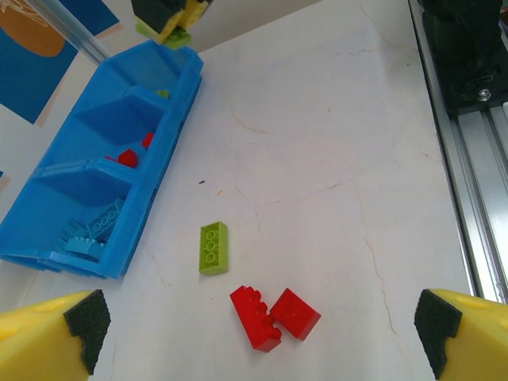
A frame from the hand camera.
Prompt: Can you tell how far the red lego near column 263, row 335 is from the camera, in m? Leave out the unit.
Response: 0.301

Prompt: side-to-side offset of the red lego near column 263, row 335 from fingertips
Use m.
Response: right by 0.007

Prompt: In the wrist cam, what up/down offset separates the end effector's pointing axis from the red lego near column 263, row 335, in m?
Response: down by 0.185

